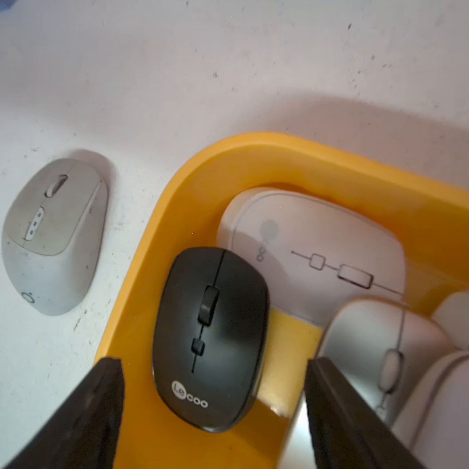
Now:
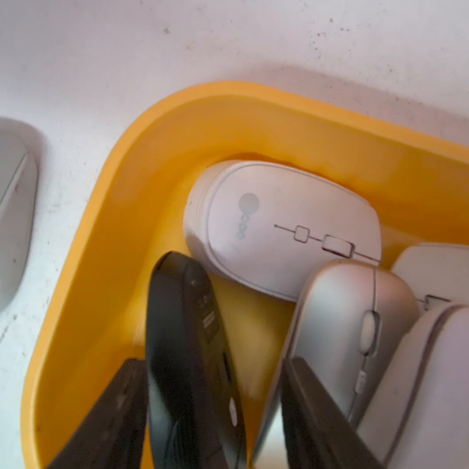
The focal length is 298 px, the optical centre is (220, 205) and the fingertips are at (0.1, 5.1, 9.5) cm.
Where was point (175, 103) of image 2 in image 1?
[215, 151]
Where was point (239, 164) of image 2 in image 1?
[263, 193]
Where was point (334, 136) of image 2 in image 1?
[353, 175]
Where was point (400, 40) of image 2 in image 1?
[450, 74]
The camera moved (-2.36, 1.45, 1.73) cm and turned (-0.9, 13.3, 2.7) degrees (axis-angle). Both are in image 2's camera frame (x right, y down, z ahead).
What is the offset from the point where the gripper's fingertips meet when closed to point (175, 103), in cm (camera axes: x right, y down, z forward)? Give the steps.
Same point in image 1: (215, 151)
Lens distortion: small
Corrected for the turn = (215, 151) rotated by (0.9, -13.3, -2.7) degrees = (141, 146)
Parallax in y = 146 − 103 = 43 px
Pixels from centre = 146 − 205 = -59 px
Depth = (focal length × move down − pixels from centre × move ahead) ÷ parallax = (298 × 1.45 − (-59) × 1.73) ÷ 43 = (432.1 − (-102.07)) ÷ 43 = 534.17 ÷ 43 = 12.4 cm
Right of the camera ≈ -1.8 cm
Down from the camera ≈ -4.0 cm
Offset = (right, down, depth) − fingertips = (-1.8, -4.0, 12.4) − (0.1, 5.1, 9.5) = (-1.9, -9.1, 2.9) cm
Between the fingers? no
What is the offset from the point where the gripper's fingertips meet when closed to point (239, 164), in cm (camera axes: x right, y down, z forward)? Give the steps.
Same point in image 1: (263, 193)
Lens distortion: small
Corrected for the turn = (263, 193) rotated by (0.9, -13.3, -2.7) degrees = (193, 188)
Parallax in x = 193 − 239 = -46 px
Pixels from centre = 193 − 220 = -27 px
Depth = (focal length × move right − pixels from centre × move ahead) ÷ parallax = (298 × (-2.36) − (-27) × 1.73) ÷ (-46) = (-703.28 − (-46.71)) ÷ (-46) = -656.57 ÷ (-46) = 14.3 cm
Right of the camera = (x − centre x) × depth ÷ focal length = (239 − 220) × 14.3 ÷ 298 = 0.9 cm
Down from the camera = (y − centre y) × depth ÷ focal length = (164 − 205) × 14.3 ÷ 298 = -2.0 cm
Offset = (right, down, depth) − fingertips = (0.9, -2.0, 14.3) − (0.1, 5.1, 9.5) = (0.8, -7.1, 4.8) cm
Between the fingers? no
